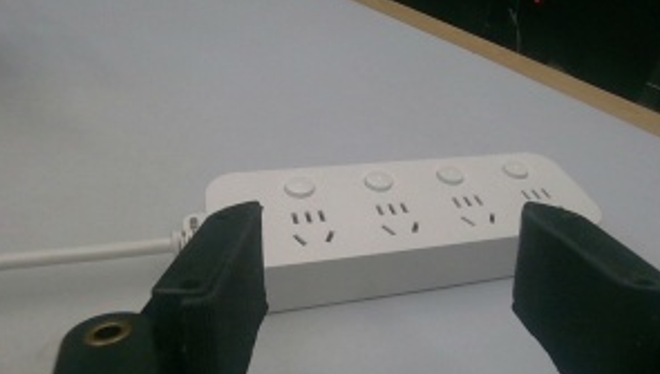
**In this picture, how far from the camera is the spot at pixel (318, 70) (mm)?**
428

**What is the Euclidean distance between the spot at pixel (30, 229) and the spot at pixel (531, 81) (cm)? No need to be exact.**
41

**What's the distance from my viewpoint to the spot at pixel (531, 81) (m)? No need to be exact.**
0.45

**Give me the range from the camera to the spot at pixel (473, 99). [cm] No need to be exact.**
41

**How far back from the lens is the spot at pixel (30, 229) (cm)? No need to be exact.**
24

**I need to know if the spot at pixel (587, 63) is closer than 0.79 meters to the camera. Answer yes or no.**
no

